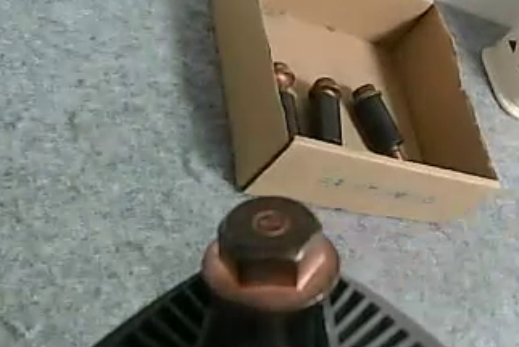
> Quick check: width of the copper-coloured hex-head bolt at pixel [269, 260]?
Around 2.1cm
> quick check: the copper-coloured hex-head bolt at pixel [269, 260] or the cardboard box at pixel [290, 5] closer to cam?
The copper-coloured hex-head bolt
